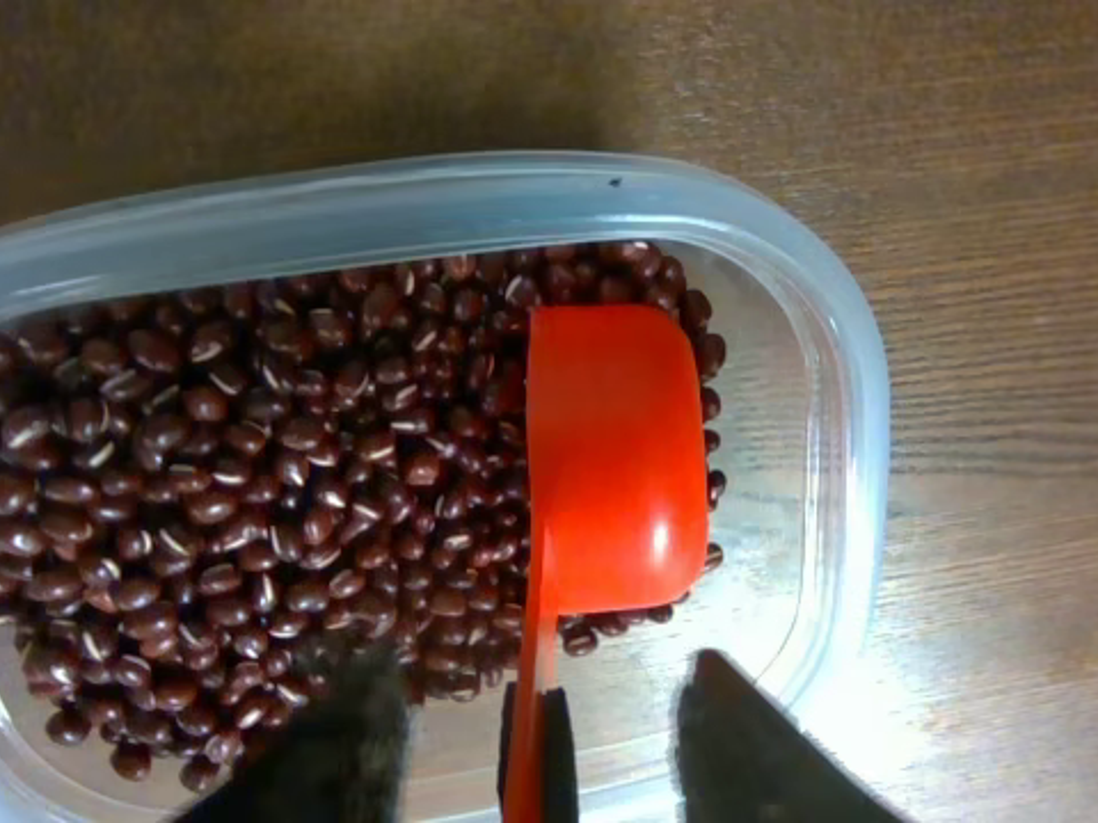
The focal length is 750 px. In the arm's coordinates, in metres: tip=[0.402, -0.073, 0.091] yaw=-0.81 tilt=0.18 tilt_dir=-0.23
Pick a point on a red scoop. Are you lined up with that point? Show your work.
Red scoop: pixel (614, 467)
Going straight down, the gripper lands at: (494, 421)
Gap right in the picture ≈ 0.014 m
Gap up in the picture ≈ 0.017 m (measured in the arm's xy plane; from this camera angle, the point appears below the landing spot)
Picture right, in the arm's axes = (cos(yaw), sin(yaw)) = (cos(-0.81), sin(-0.81)) = (0.689, -0.724)
Picture up, in the arm's axes = (-sin(yaw), cos(yaw)) = (0.724, 0.689)
Move = gap right · picture right + gap up · picture up = 0.014 · (0.689, -0.724) + 0.017 · (0.724, 0.689) = (0.022, 0.002) m
New position = tip + move = (0.402, -0.073) + (0.022, 0.002) = (0.424, -0.071) m
Distance to move = √(0.022² + 0.002²) = 0.022 m
Lined up (within 0.02 m)? 0.022 ≥ 0.02, so no
